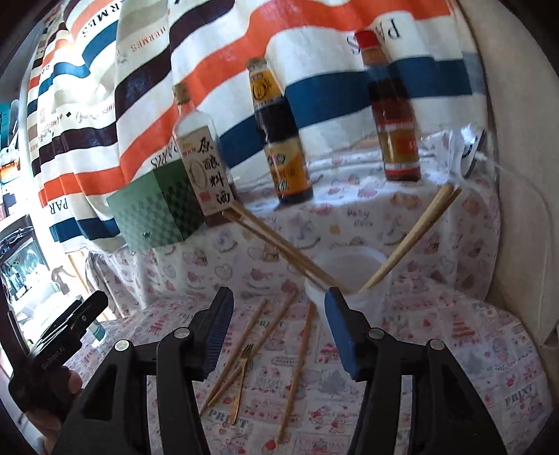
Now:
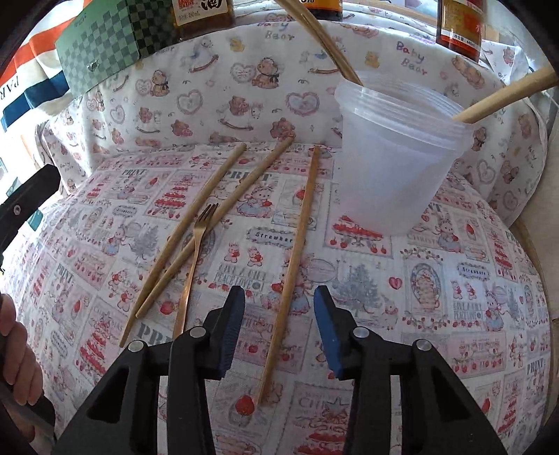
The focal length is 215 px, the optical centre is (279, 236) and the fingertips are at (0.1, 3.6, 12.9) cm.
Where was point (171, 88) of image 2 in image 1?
[209, 261]
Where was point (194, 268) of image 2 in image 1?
[242, 380]
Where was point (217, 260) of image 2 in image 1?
[255, 375]
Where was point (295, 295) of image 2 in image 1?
[298, 389]
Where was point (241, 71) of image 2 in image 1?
[254, 252]
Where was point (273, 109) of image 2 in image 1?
[280, 274]
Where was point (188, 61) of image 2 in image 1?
[218, 245]
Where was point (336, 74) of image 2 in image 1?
[313, 248]
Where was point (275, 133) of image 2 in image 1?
[284, 289]
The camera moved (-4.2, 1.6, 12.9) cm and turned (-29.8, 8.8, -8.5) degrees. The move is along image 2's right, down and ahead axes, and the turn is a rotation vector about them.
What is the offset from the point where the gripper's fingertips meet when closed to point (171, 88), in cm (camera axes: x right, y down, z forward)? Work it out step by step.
Same point in image 1: (209, 261)
Lens distortion: too large to triangulate
Depth by eye ~ 18.6 cm
Right of the camera ~ -12.8 cm
Down from the camera ~ -17.6 cm
From the fingertips = (right, down, depth) - fingertips = (-12.8, -17.6, 18.6) - (0.1, 3.6, 12.9) = (-12.9, -21.2, 5.7) cm
Would closing now pinch that exact spot? no
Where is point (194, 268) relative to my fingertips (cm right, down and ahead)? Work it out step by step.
Same point in image 1: (242, 380)
Lens distortion: too large to triangulate
Depth by eye ~ 14.5 cm
Right of the camera ~ -6.2 cm
Down from the camera ~ 2.3 cm
From the fingertips = (right, down, depth) - fingertips = (-6.2, 2.3, 14.5) - (0.1, 3.6, 12.9) = (-6.3, -1.3, 1.6) cm
Would closing now pinch that exact spot? no
